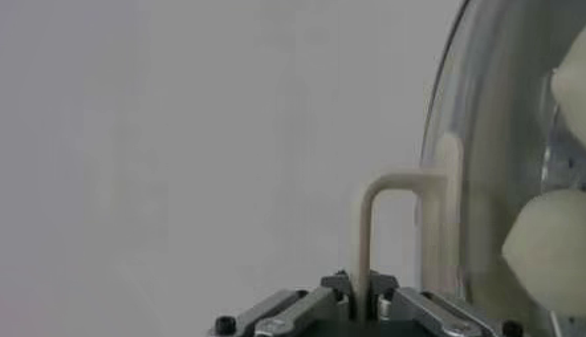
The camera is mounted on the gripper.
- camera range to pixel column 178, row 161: 524 millimetres
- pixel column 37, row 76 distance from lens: 530 millimetres
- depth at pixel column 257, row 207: 513 millimetres
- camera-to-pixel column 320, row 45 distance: 496 millimetres
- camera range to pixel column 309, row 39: 497 millimetres
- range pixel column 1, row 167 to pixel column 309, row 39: 382 millimetres
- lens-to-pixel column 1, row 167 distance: 534 millimetres
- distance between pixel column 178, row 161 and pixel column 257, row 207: 107 millimetres
